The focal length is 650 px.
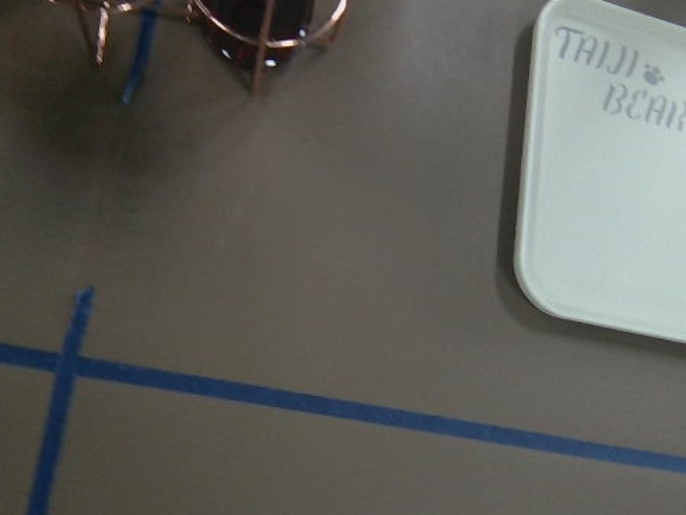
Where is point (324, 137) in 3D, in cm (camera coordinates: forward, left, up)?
(39.6, 1.1, 7.2)

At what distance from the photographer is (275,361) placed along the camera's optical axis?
357mm

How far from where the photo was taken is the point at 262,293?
14.39 inches

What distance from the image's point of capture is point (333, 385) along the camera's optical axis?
0.360 m

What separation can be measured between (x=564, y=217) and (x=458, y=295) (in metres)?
0.089

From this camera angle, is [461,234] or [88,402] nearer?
[88,402]

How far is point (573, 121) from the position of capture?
43.1 cm

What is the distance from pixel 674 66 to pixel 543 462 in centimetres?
29.0

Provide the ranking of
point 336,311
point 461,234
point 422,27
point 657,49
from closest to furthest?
point 336,311 < point 461,234 < point 422,27 < point 657,49

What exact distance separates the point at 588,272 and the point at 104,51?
0.318 m

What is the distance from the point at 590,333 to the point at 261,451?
212mm

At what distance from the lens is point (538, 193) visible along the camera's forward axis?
0.411 meters

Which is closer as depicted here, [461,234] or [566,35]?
[461,234]

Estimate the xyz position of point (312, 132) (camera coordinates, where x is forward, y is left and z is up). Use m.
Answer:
(0.395, 0.018, 0.075)

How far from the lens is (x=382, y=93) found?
41.1 centimetres

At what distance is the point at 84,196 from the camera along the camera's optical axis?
36.0 cm

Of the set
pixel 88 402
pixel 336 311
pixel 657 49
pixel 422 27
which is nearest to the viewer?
pixel 88 402

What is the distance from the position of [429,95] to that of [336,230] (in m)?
0.109

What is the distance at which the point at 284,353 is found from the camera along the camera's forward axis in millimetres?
360

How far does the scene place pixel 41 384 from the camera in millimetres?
333

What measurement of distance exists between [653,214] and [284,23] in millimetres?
263

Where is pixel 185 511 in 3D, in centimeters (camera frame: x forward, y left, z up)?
(33.0, 8.1, -13.1)
